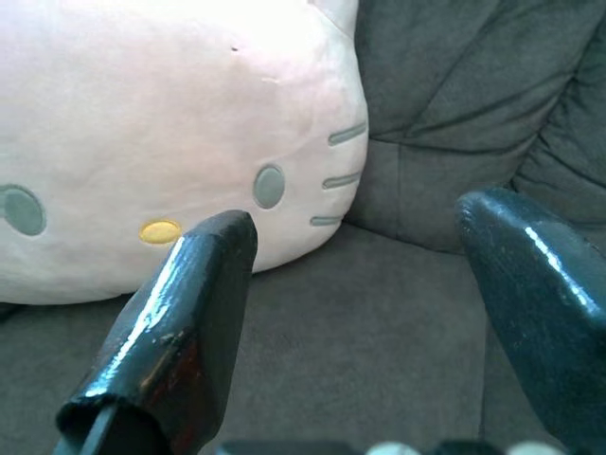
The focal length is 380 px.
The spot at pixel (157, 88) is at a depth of 0.258 metres.
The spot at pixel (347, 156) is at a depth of 0.368 metres.
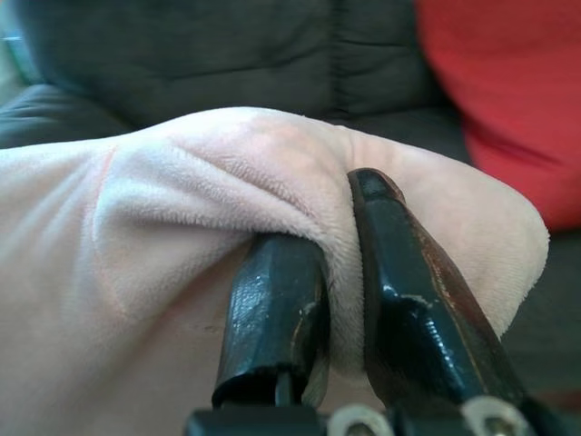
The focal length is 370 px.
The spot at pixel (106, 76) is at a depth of 0.773 metres.
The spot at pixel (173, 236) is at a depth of 0.076 metres.
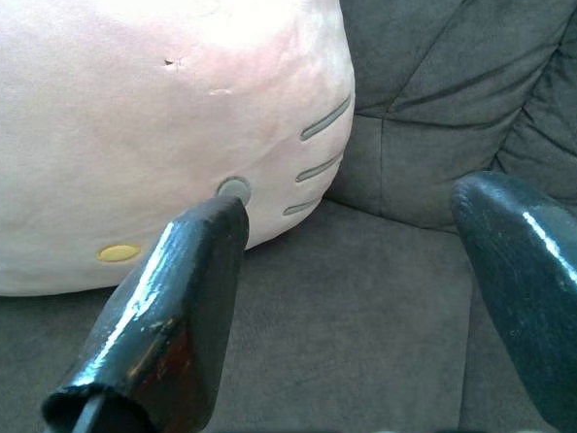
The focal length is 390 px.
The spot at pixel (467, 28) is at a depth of 0.393 metres.
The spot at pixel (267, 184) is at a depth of 0.329 metres.
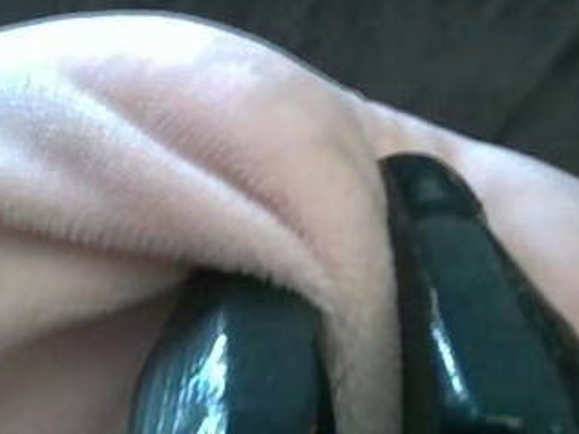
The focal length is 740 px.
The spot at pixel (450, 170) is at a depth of 0.083 metres.
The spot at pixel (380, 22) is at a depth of 0.446 metres.
